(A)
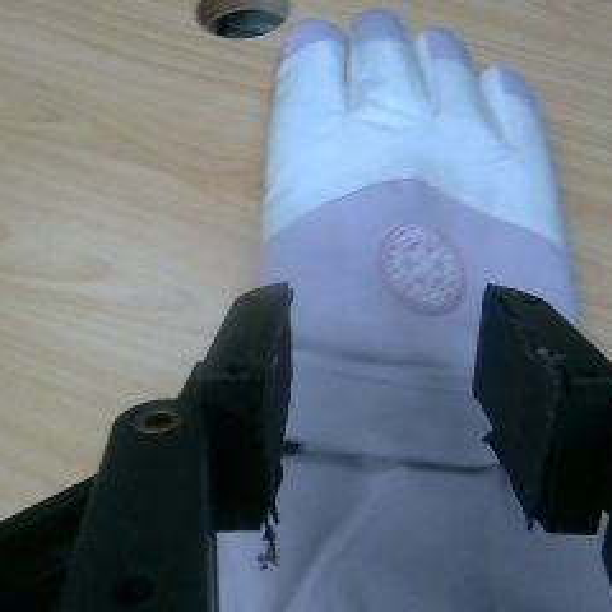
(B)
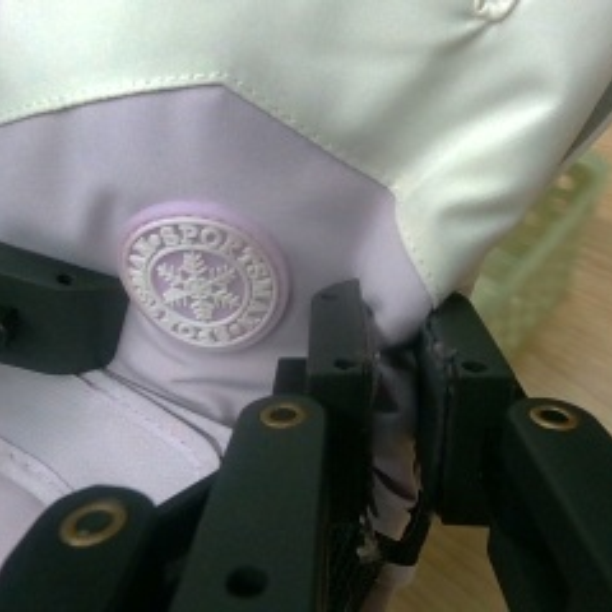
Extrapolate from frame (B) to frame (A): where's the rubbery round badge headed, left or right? right
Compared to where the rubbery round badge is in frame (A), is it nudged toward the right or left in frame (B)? left
